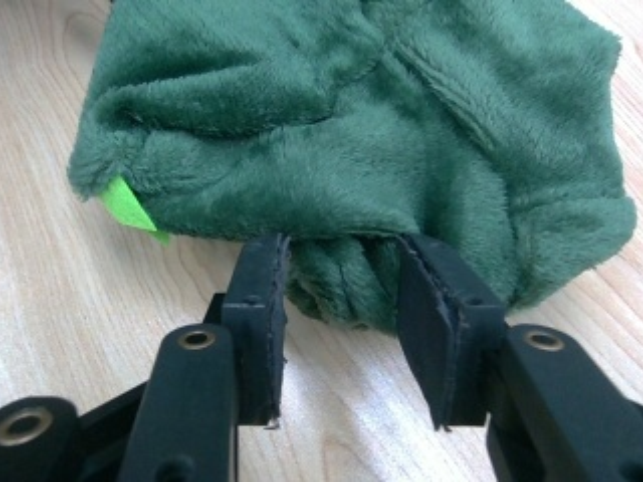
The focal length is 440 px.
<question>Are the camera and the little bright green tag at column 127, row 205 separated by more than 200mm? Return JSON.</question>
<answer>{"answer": false}</answer>
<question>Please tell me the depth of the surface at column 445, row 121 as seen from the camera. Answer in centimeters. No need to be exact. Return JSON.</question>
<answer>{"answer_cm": 13}</answer>
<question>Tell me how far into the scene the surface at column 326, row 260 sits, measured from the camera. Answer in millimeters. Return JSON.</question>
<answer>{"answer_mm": 102}</answer>
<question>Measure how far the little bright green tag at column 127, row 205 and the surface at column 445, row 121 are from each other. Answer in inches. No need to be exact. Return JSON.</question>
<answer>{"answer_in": 3}</answer>
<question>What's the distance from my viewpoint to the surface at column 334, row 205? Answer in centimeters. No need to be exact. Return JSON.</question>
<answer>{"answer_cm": 10}</answer>
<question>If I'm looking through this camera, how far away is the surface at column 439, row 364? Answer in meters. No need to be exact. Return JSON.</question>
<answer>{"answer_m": 0.08}</answer>
